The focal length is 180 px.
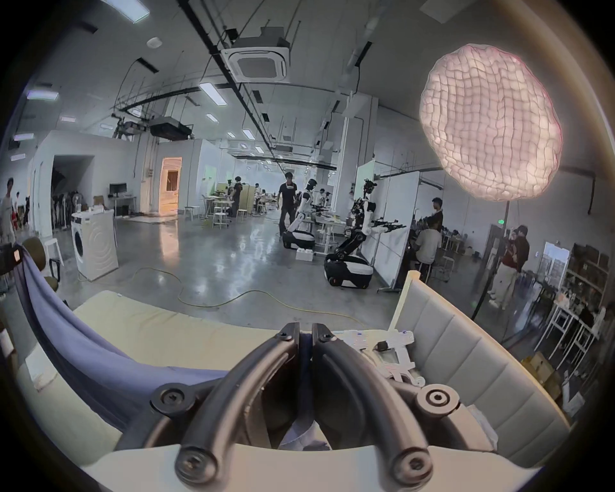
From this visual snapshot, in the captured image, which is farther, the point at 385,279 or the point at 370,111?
the point at 370,111

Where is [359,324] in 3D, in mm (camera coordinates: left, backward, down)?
(-532, -1723, 811)

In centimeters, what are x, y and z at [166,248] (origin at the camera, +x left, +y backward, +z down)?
(271.0, -280.8, 4.8)

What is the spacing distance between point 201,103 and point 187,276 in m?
7.000

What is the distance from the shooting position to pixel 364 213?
2.319 m

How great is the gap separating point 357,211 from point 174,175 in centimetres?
701.4

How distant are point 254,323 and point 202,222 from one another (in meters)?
4.923

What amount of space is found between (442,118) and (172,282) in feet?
9.643

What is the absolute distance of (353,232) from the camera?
2.499 meters

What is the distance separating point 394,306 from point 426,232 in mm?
1504

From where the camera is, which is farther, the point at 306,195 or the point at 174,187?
the point at 174,187

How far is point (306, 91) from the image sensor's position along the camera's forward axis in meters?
4.845

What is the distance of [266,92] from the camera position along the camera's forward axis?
504.7 cm

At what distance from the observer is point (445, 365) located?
1.557ft

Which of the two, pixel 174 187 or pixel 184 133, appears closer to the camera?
pixel 184 133

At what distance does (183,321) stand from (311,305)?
4.771 feet

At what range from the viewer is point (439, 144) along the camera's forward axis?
748 mm

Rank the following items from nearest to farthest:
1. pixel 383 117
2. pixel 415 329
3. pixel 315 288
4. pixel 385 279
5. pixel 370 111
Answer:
pixel 415 329 < pixel 315 288 < pixel 385 279 < pixel 370 111 < pixel 383 117

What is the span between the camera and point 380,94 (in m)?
4.310

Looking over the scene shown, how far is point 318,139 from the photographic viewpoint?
696.3 cm

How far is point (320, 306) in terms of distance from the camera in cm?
199.7

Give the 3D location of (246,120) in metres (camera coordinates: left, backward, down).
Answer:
(2.358, -5.671, -4.819)

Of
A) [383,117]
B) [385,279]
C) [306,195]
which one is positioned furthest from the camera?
[383,117]
